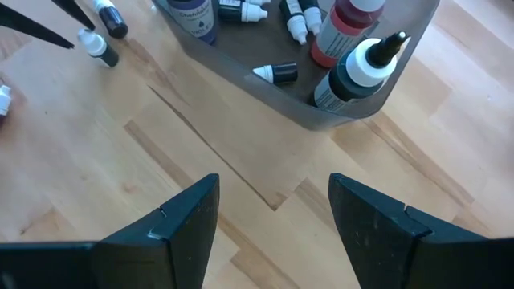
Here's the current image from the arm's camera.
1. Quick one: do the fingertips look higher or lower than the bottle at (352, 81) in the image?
The fingertips are lower in the image.
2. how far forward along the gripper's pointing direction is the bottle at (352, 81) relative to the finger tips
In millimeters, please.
Still 84 millimeters.
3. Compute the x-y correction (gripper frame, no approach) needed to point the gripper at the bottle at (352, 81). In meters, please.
Shift 0.054 meters to the right and 0.034 meters up.
